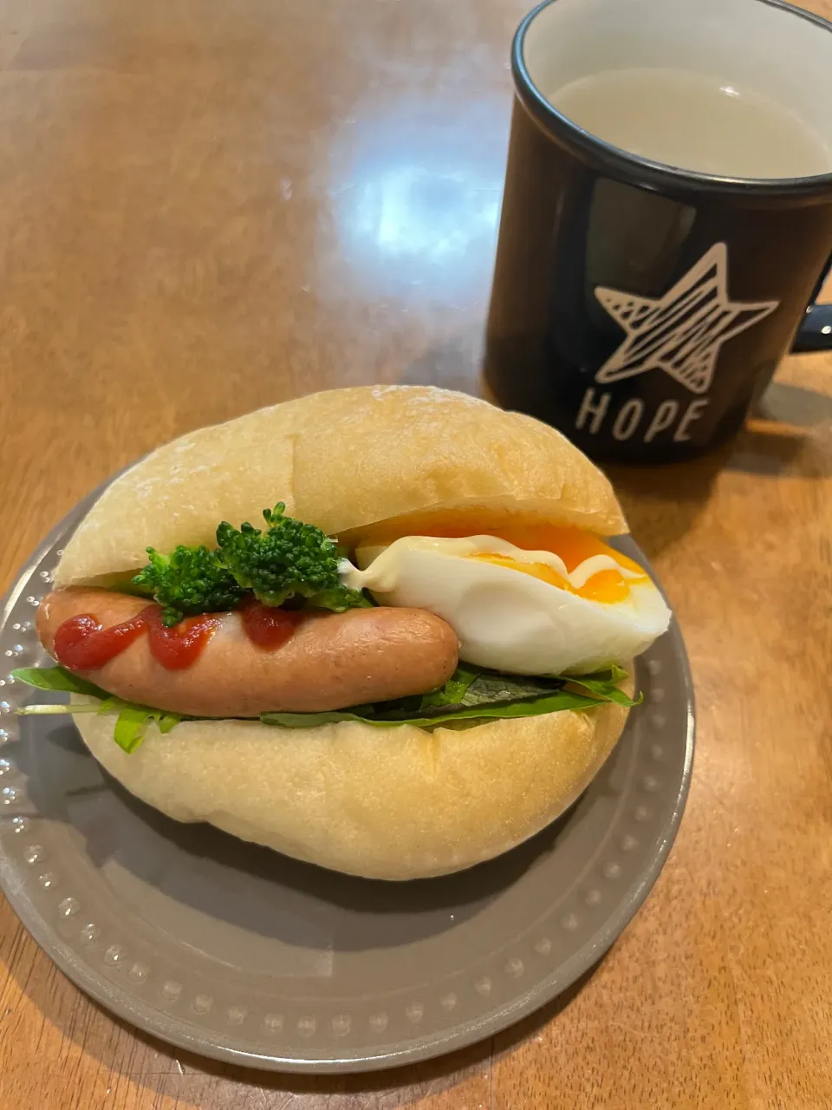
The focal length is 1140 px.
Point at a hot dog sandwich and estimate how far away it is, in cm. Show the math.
Pixel: (354, 626)
Endpoints: (39, 630), (669, 617)
Apparent span = sqrt((669 - 39)^2 + (630 - 617)^2) = 630 px
Physical span: about 12.1 cm
Distance from the camera = focal length * physical span / apparent span = 1140 * 12.1 / 630 = 21.9 cm
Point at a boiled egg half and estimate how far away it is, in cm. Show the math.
Pixel: (520, 597)
Endpoints: (339, 569), (666, 624)
Apparent span = sqrt((666 - 339)^2 + (624 - 569)^2) = 332 px
Physical span: about 6.4 cm
Distance from the camera = focal length * physical span / apparent span = 1140 * 6.4 / 332 = 22.0 cm
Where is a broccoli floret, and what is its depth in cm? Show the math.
Pixel: (286, 562)
Endpoints: (217, 531), (369, 603)
Apparent span = sqrt((369 - 217)^2 + (603 - 531)^2) = 168 px
Physical span: about 3.1 cm
Distance from the camera = focal length * physical span / apparent span = 1140 * 3.1 / 168 = 21.0 cm
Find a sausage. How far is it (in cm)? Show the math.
Pixel: (266, 674)
Endpoints: (43, 644), (452, 664)
Apparent span = sqrt((452 - 43)^2 + (664 - 644)^2) = 409 px
Physical span: about 7.6 cm
Distance from the camera = focal length * physical span / apparent span = 1140 * 7.6 / 409 = 21.2 cm
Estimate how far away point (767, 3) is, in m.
0.248
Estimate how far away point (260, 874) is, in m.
0.225
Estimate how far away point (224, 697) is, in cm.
21.1
